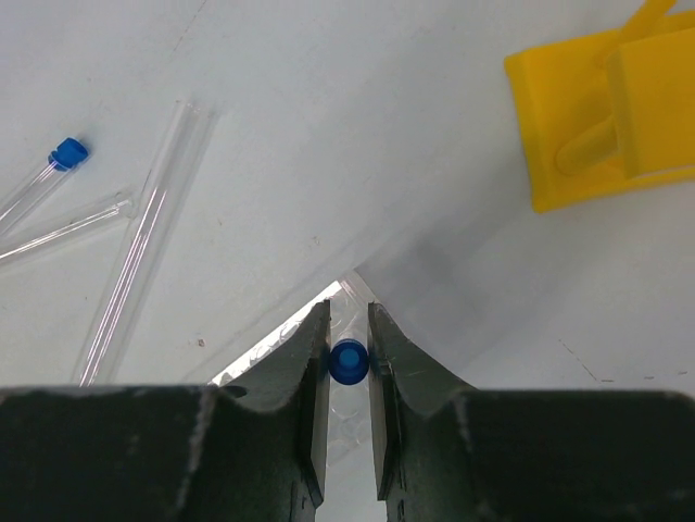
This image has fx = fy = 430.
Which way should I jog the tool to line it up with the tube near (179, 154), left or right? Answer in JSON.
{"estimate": "left"}
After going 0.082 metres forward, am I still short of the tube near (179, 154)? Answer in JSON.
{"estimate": true}
